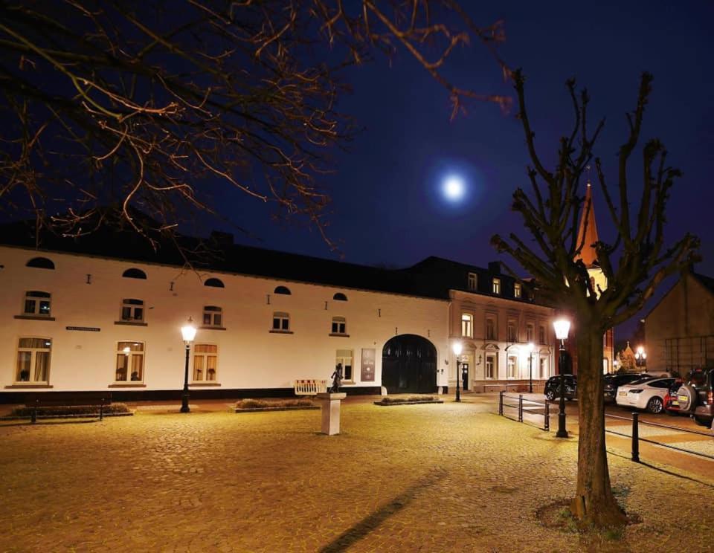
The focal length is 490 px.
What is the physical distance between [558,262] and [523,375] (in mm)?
34318

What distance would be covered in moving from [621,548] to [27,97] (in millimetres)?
7688

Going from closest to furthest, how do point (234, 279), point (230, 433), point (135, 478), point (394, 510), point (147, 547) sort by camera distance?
point (147, 547), point (394, 510), point (135, 478), point (230, 433), point (234, 279)

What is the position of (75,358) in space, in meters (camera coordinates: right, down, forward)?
(-11.99, 3.50, 20.70)

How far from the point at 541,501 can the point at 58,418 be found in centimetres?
1529

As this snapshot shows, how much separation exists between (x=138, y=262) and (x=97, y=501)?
55.0 ft

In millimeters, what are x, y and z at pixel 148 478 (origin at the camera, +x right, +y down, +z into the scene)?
(-3599, 3484, 8383)

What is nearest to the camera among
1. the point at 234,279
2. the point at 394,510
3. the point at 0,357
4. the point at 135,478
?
the point at 394,510

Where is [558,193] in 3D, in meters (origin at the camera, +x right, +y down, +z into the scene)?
(3.04, -1.25, 7.31)

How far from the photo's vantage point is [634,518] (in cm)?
654

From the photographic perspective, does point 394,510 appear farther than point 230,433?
No

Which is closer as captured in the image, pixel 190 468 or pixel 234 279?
pixel 190 468

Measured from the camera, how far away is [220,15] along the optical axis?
3.91m

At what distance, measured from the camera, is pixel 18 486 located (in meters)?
7.75

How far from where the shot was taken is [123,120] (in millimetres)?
3717

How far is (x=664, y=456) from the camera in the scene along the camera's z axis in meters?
11.1

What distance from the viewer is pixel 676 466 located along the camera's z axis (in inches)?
391

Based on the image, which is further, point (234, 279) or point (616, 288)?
point (234, 279)

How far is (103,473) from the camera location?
28.4 ft

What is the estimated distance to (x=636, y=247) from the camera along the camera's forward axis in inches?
262

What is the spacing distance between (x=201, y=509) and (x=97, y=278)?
57.6ft

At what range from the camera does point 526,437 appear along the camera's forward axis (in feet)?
44.8

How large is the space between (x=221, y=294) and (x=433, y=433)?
1408 centimetres
